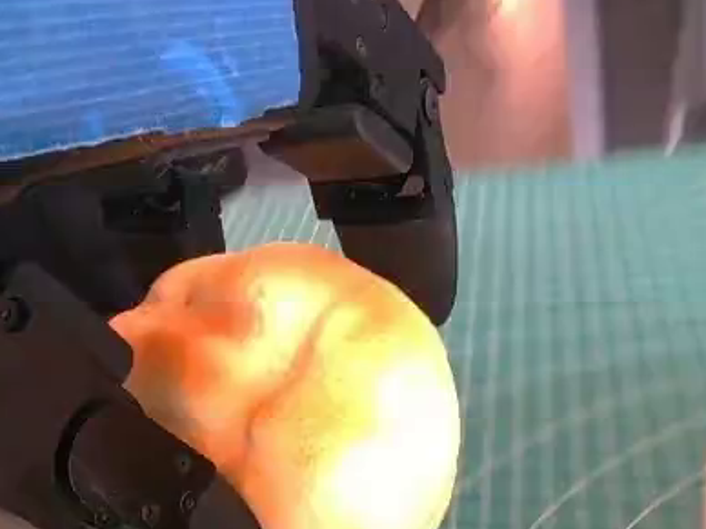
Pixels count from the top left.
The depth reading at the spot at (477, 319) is 12.2 in.
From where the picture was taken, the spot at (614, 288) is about 12.1 in away.
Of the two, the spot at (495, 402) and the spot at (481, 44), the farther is the spot at (481, 44).
